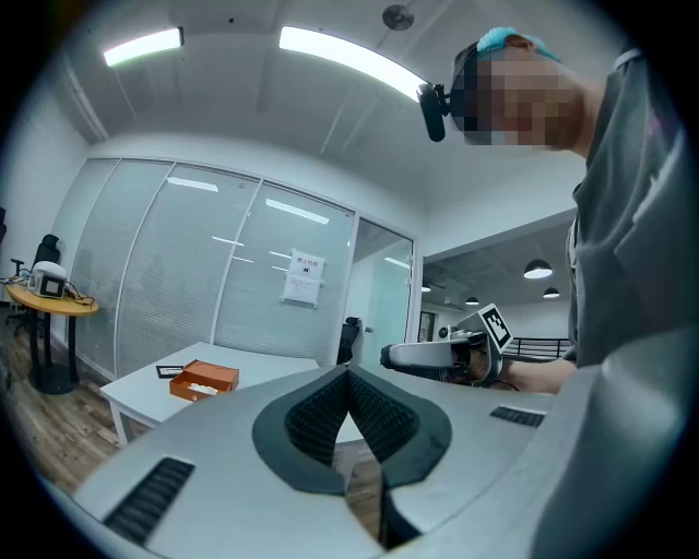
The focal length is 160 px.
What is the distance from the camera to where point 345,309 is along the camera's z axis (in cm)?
161.5

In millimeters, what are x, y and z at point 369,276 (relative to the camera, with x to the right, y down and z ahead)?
(218, -32, 1864)

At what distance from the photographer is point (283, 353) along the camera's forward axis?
134.1cm

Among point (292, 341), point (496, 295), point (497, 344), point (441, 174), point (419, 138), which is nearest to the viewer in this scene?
point (497, 344)

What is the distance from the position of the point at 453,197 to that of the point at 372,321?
78.54 inches

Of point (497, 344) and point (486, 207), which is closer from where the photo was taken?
point (497, 344)

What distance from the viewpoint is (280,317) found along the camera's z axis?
54.19 inches

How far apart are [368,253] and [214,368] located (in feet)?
5.645

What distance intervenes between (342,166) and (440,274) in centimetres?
412.8

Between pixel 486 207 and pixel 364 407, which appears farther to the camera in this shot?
pixel 486 207

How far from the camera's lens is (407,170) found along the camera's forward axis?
2207 millimetres

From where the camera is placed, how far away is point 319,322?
151.4cm

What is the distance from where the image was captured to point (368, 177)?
2.001 m

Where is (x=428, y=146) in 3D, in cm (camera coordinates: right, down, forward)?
(105.6, -180.1, 175.0)

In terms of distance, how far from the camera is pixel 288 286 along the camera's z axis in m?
1.438

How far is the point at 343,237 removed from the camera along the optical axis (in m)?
1.734

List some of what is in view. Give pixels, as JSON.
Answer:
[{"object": "box", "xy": [205, 379]}]

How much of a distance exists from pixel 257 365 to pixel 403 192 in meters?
2.668
